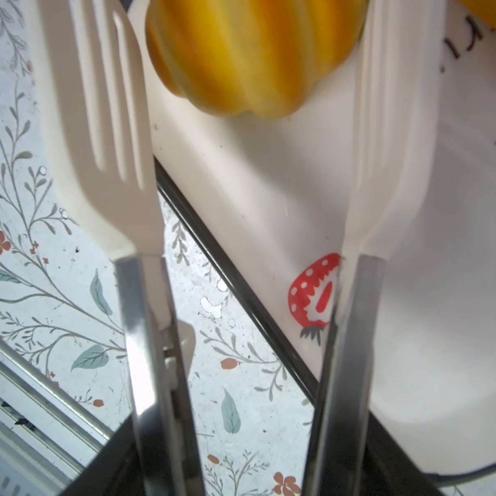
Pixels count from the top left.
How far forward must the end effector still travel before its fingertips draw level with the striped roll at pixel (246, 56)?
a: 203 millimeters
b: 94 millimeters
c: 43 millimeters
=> c
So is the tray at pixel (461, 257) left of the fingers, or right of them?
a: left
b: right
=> b
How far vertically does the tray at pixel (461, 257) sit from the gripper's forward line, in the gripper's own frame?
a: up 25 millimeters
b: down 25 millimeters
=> a
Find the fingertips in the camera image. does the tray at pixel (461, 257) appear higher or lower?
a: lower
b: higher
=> b
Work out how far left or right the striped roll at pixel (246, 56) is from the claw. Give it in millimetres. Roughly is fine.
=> Left 3 millimeters
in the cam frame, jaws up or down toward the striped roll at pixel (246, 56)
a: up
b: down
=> a
